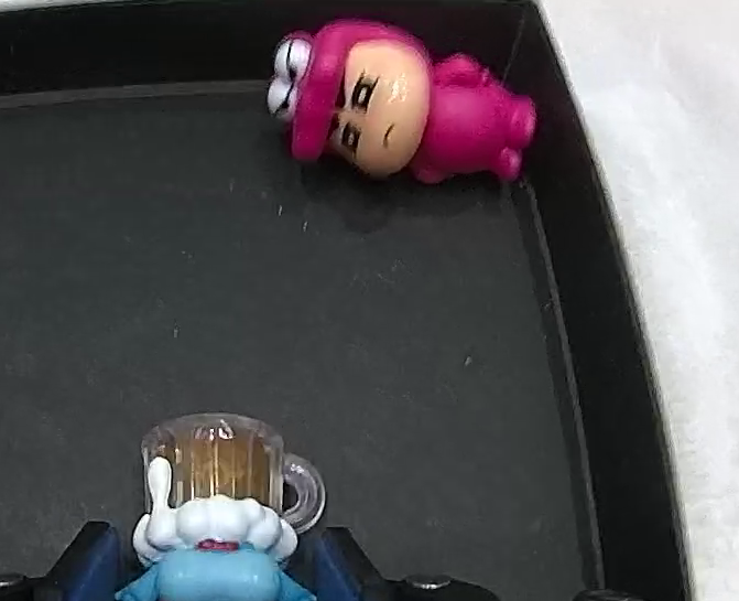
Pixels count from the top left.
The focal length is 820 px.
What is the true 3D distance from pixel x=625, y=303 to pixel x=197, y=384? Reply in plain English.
I'd say 9.4 cm.
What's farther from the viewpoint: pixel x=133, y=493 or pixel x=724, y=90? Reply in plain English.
Pixel x=724, y=90, I'd say.
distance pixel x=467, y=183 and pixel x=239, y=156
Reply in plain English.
Close to 5.9 cm.
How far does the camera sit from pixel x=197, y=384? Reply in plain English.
Approximately 17.6 cm.
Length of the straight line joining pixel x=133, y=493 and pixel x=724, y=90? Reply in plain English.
Looks like 20.6 cm.
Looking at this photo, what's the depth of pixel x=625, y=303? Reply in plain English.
17.0 cm from the camera.
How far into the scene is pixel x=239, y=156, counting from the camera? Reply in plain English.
I'd say 20.6 cm.
